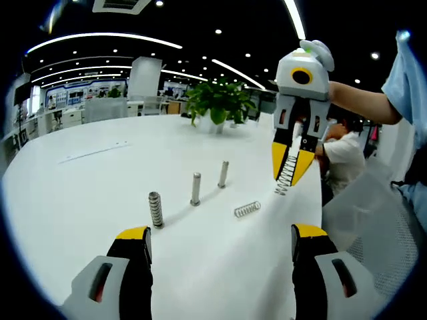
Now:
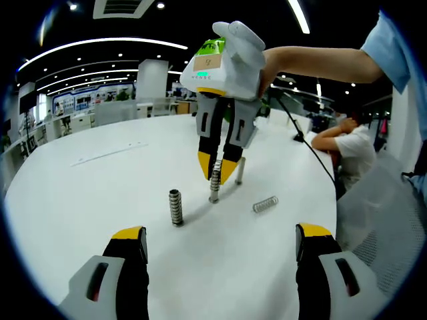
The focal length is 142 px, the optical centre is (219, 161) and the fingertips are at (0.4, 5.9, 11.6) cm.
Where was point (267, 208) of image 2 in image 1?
[249, 213]
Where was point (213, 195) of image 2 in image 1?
[195, 197]
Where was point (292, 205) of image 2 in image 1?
[275, 210]
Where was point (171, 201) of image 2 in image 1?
[150, 203]
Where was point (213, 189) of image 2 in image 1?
[195, 191]
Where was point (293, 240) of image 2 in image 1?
[285, 242]
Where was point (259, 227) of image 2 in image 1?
[242, 231]
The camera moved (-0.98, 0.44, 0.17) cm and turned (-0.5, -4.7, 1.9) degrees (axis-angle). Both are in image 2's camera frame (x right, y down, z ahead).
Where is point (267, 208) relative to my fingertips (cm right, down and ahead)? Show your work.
Same point in image 1: (249, 213)
Lens distortion: small
Without the rotation = (249, 213) rotated by (0.5, 4.7, -1.9) degrees = (263, 211)
Parallax in x = 263 - 267 = -4 px, too small to triangulate
Depth by eye ≈ 23.5 cm
Right of the camera ≈ 8.7 cm
Down from the camera ≈ 8.4 cm
Offset = (right, down, depth) - fingertips = (8.7, 8.4, 23.5) - (0.4, 5.9, 11.6) = (8.3, 2.5, 11.9) cm
Between the fingers? no
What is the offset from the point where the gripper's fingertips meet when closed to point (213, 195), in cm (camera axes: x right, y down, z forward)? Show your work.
Same point in image 1: (195, 197)
Lens distortion: small
Without the rotation = (195, 197) rotated by (0.5, 4.7, -1.9) degrees = (208, 196)
Parallax in x = 208 - 213 = -5 px, too small to triangulate
Depth by eye ≈ 23.4 cm
Right of the camera = (x - centre x) * depth / focal length = (213 - 219) * 23.4 / 142 = -1.0 cm
Down from the camera = (y - centre y) * depth / focal length = (195 - 161) * 23.4 / 142 = 5.6 cm
Offset = (right, down, depth) - fingertips = (-1.0, 5.6, 23.4) - (0.4, 5.9, 11.6) = (-1.4, -0.3, 11.8) cm
Between the fingers? no
